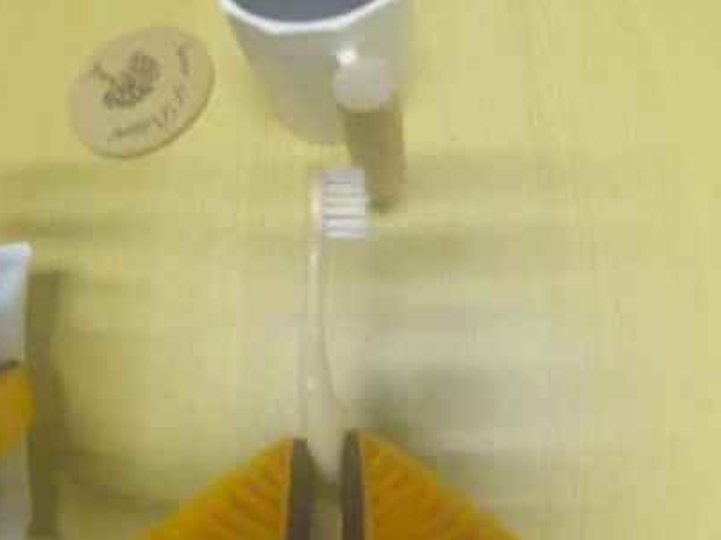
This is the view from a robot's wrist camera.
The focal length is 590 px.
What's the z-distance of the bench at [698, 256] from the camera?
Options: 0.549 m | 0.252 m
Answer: 0.252 m
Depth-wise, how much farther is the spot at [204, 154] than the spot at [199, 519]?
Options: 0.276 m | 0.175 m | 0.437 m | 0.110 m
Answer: 0.175 m
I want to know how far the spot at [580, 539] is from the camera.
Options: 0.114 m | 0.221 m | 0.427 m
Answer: 0.221 m
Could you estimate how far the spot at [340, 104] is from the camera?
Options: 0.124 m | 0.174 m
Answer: 0.174 m
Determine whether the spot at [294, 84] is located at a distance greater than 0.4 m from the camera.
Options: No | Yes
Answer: No
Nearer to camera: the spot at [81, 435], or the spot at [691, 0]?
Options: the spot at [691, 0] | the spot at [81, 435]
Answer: the spot at [81, 435]
